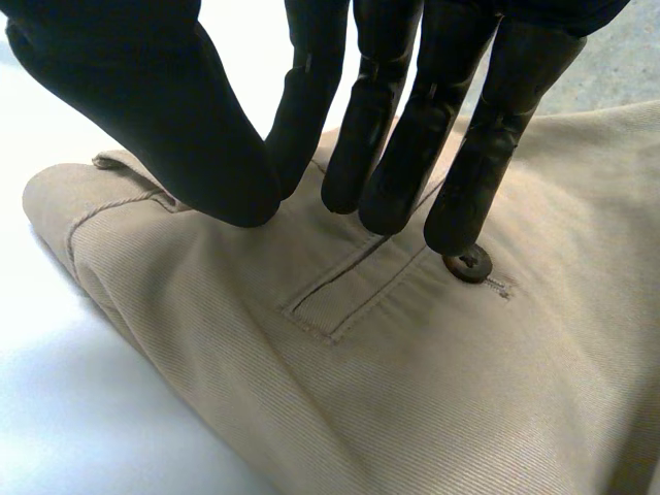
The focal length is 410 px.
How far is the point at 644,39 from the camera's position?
53.0 centimetres

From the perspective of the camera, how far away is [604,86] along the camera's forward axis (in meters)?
0.56

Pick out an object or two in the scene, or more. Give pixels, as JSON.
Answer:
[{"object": "pocket button", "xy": [472, 264]}]

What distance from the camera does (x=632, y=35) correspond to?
0.54m

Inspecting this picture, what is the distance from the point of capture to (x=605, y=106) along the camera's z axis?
1.823ft

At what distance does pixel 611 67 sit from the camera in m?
0.56

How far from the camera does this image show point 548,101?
0.62 metres
